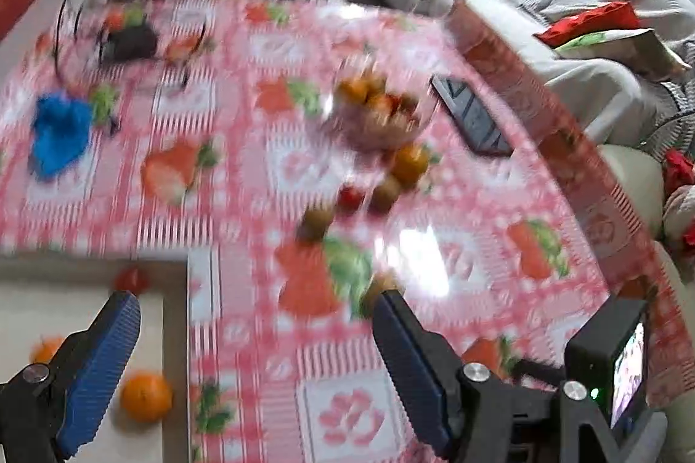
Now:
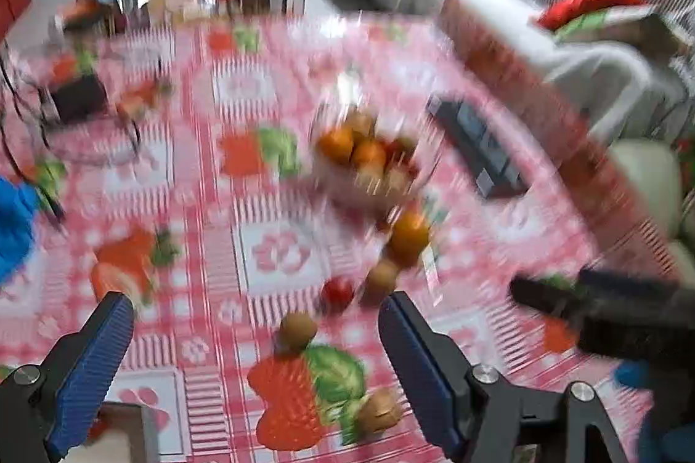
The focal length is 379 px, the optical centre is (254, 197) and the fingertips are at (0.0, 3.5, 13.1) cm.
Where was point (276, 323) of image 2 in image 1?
[298, 216]
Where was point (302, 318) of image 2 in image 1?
[320, 213]
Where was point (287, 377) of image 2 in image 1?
[306, 260]
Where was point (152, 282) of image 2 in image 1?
[195, 180]
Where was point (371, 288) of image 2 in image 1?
[376, 199]
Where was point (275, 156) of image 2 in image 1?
[301, 100]
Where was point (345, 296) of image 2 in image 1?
[356, 201]
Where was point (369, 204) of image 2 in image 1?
[376, 143]
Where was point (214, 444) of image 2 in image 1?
[240, 309]
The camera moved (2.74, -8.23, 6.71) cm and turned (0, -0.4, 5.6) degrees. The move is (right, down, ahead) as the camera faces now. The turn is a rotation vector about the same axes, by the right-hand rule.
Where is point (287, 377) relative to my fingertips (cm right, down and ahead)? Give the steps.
In image 1: (306, 260)
Lens distortion: too large to triangulate
Depth ≈ 25.0 cm
Right of the camera ≈ 2.3 cm
Down from the camera ≈ 12.9 cm
Offset = (right, down, depth) − fingertips = (2.3, 12.9, 25.0) − (0.0, 3.5, 13.1) = (2.3, 9.4, 11.9) cm
If I closed now, would that point be between the fingertips? no
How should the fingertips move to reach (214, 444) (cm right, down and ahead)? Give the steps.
In image 1: (240, 309)
Lens distortion: too large to triangulate
Depth ≈ 21.8 cm
Right of the camera ≈ -2.8 cm
Down from the camera ≈ 16.9 cm
Offset = (right, down, depth) − fingertips = (-2.8, 16.9, 21.8) − (0.0, 3.5, 13.1) = (-2.8, 13.4, 8.7) cm
If I closed now, would that point be between the fingertips? no
